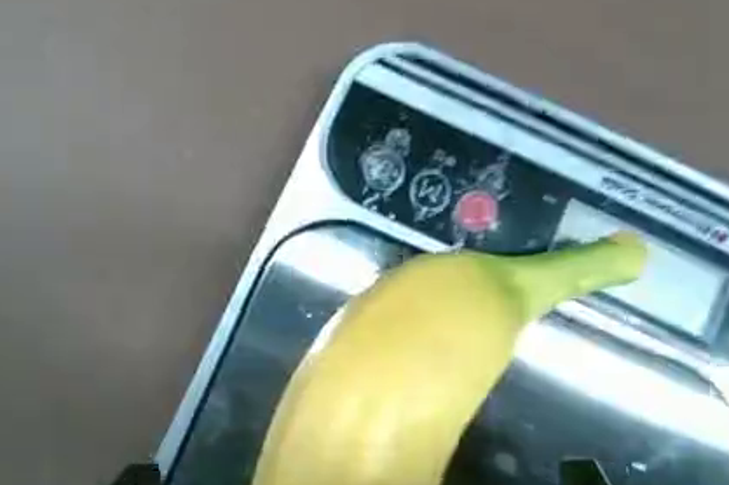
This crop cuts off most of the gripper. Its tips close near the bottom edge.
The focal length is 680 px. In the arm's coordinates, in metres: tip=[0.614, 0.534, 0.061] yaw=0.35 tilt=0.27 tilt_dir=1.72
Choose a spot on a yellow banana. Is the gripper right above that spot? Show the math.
Yellow banana: pixel (388, 421)
Going straight down, the gripper lands at: (368, 466)
Gap right in the image ≈ 0.004 m
Gap up in the image ≈ 0.013 m
Image right, in the arm's axes = (cos(yaw), sin(yaw)) = (cos(0.35), sin(0.35)) = (0.939, 0.343)
Image up, in the arm's axes = (-sin(yaw), cos(yaw)) = (-0.343, 0.939)
Move = gap right · image right + gap up · image up = 0.004 · (0.939, 0.343) + 0.013 · (-0.343, 0.939) = (-0.001, 0.014) m
New position = tip + move = (0.614, 0.534) + (-0.001, 0.014) = (0.613, 0.548) m
Length of the move = √((-0.001)² + 0.014²) = 0.014 m
Lined up (within 0.02 m)? 0.014 < 0.02, so yes
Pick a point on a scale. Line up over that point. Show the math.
Scale: pixel (578, 227)
Going straight down, the gripper lands at: (368, 466)
Gap right in the image ≈ 0.061 m
Gap up in the image ≈ 0.061 m
Image right, in the arm's axes = (cos(yaw), sin(yaw)) = (cos(0.35), sin(0.35)) = (0.939, 0.343)
Image up, in the arm's axes = (-sin(yaw), cos(yaw)) = (-0.343, 0.939)
Move = gap right · image right + gap up · image up = 0.061 · (0.939, 0.343) + 0.061 · (-0.343, 0.939) = (0.036, 0.078) m
New position = tip + move = (0.614, 0.534) + (0.036, 0.078) = (0.650, 0.612) m
Length of the move = √(0.036² + 0.078²) = 0.086 m
Lined up before moving (within 0.02 m)? 0.086 ≥ 0.02, so no
